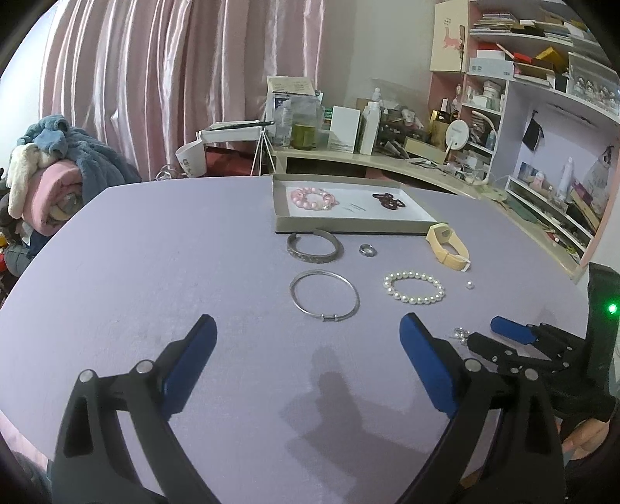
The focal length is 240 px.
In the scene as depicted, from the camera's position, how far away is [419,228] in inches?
14.29

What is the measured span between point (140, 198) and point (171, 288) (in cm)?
31.1

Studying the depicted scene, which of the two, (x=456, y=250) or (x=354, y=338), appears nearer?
(x=354, y=338)

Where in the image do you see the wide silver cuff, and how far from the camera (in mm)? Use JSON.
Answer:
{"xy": [314, 251], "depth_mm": 308}

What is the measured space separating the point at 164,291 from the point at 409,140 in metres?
1.162

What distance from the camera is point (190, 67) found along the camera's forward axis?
730 mm

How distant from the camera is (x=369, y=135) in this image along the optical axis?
888 mm

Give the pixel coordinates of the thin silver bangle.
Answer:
(324,296)

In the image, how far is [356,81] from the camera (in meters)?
1.004

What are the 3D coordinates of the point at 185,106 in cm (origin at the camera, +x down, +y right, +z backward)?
(-67.5, -56.7, -83.0)

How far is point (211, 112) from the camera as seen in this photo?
3.057ft

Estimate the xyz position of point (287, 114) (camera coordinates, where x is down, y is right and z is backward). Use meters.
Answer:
(-0.497, -0.076, -0.746)

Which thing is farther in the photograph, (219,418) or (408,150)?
(408,150)

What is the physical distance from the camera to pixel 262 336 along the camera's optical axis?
0.650 feet

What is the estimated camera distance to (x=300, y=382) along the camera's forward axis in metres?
0.166

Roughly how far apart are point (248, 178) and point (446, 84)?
1.413 meters

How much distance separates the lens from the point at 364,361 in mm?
186

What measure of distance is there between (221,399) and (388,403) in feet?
0.423

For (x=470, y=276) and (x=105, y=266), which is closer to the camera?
(x=105, y=266)
